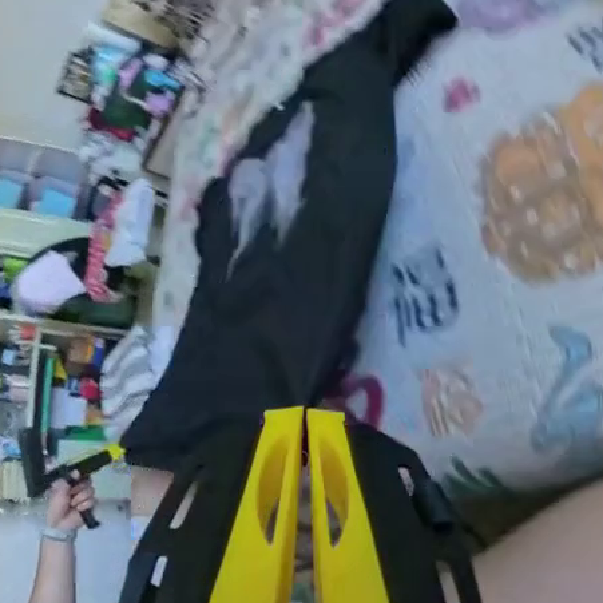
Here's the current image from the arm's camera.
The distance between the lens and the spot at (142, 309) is 317cm.
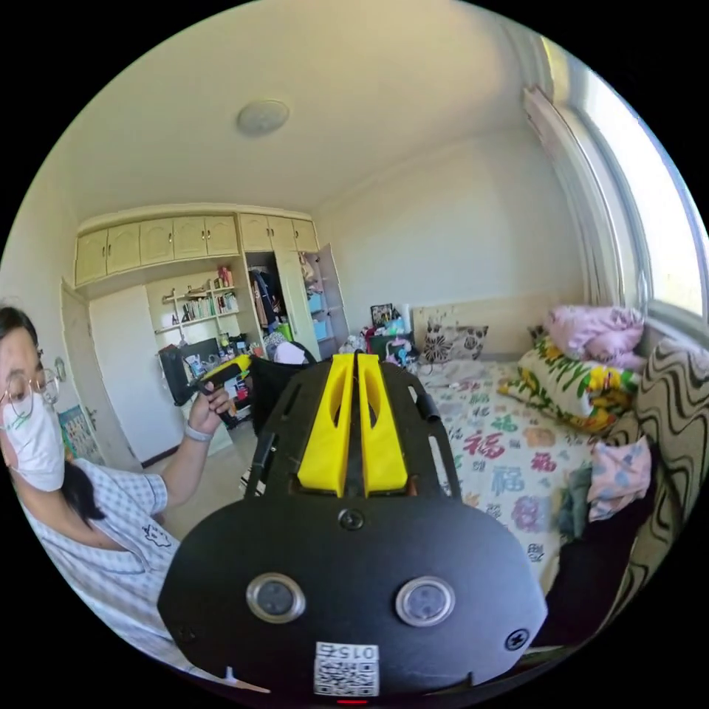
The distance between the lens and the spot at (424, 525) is 4cm.
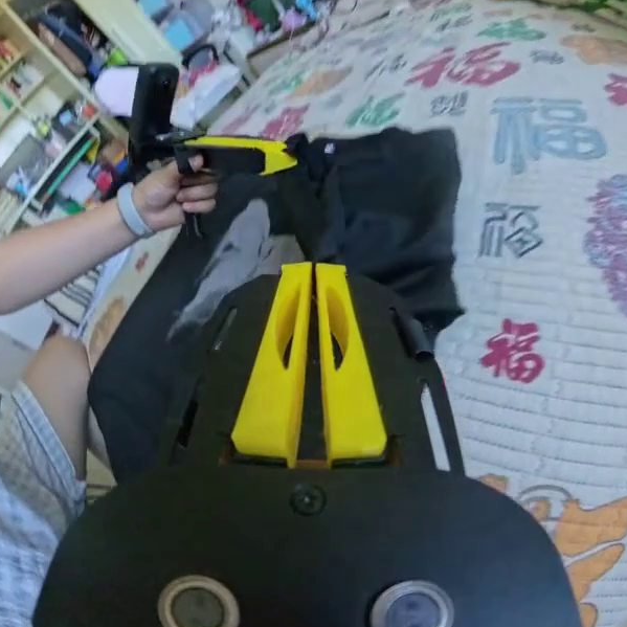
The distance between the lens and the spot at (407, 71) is 50cm.
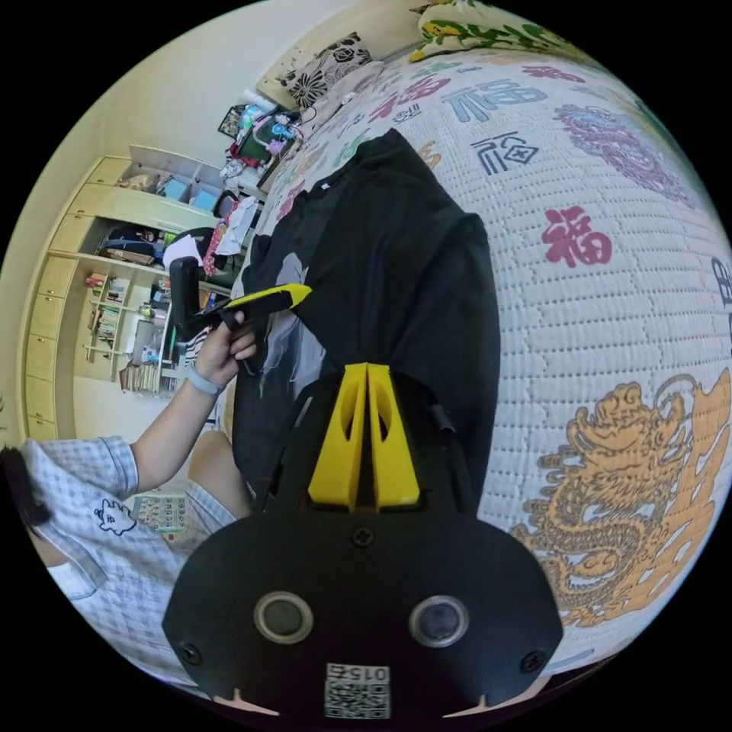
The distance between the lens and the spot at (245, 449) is 44cm.
